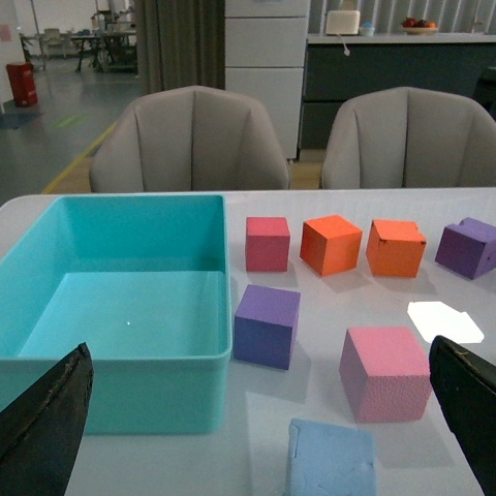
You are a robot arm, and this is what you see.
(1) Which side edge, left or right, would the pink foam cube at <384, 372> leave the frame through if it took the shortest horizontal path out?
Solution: Right.
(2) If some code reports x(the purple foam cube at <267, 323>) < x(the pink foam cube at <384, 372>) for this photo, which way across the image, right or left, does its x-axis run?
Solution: Right.
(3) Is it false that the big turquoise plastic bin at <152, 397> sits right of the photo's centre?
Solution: Yes.
